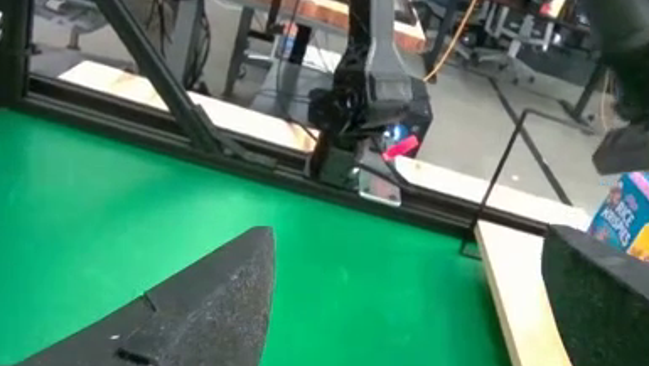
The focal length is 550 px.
Looking at the spot at pixel <75, 343> and the spot at pixel <442, 140>, the camera sits closer to the spot at pixel <75, 343>.
The 3D distance between the spot at pixel <199, 120> and the spot at pixel <250, 297> comes to 53.8 cm.
As the crow flies, the spot at pixel <349, 100> to the spot at pixel <327, 285> is 19.7 cm.
The distance from the camera to the spot at pixel <144, 44> is 56.9 cm.
The camera's distance to the spot at pixel <250, 297> comes out to 9.2 cm.
The distance from the camera to the spot at pixel <199, 120> exceeds that to the spot at pixel <327, 285> by 10.3 cm.
The spot at pixel <349, 100> lies at roughly 58.0 cm from the camera.
